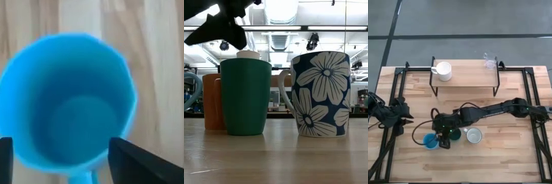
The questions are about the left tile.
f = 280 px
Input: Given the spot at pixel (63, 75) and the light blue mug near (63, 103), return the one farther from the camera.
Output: The light blue mug near (63, 103)
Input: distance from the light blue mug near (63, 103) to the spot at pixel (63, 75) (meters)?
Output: 0.039 meters
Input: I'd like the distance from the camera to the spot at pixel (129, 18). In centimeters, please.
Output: 28.8 centimeters
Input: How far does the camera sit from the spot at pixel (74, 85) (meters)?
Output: 0.228 meters
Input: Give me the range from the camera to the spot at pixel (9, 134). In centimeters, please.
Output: 16.9 centimeters
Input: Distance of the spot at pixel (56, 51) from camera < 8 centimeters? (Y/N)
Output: N
